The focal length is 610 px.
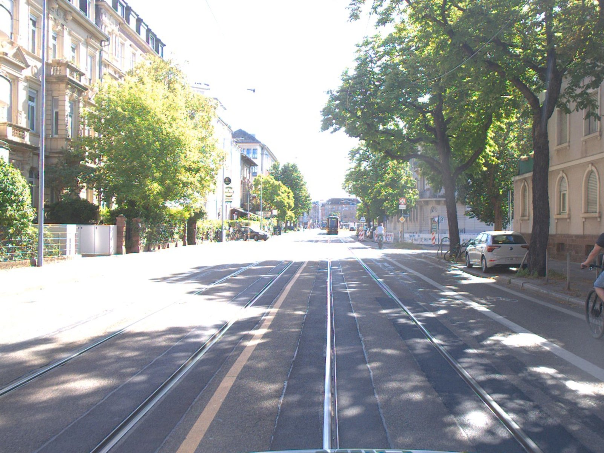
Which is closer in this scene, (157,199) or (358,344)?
(358,344)

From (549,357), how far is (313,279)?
10.8 metres

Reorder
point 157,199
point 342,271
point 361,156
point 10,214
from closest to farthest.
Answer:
point 10,214 → point 342,271 → point 157,199 → point 361,156

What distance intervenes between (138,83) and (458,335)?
27349mm

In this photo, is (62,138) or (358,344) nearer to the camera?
(358,344)

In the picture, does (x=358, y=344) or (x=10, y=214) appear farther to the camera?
(x=10, y=214)

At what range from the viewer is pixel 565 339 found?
8509mm

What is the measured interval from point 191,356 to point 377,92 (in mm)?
24063

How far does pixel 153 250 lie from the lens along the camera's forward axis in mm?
33904

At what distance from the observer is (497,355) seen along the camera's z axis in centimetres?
738

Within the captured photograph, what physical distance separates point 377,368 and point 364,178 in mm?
69159

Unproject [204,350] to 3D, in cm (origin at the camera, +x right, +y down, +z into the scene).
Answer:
(-122, 148, 774)

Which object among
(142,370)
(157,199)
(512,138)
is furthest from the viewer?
(512,138)

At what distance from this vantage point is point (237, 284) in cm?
1607

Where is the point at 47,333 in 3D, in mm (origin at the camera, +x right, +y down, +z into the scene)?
(-3565, 1440, 8761)

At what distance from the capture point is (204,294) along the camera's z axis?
13.5m

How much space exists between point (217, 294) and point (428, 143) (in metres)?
19.7

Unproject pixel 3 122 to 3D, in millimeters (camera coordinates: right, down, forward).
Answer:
(-14039, -4657, 29417)

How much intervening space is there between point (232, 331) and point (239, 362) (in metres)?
2.17

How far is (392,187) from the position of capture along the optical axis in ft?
171

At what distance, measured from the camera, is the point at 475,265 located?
25450 millimetres

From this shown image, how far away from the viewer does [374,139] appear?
30776mm

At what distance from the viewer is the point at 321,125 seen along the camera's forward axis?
31915 mm
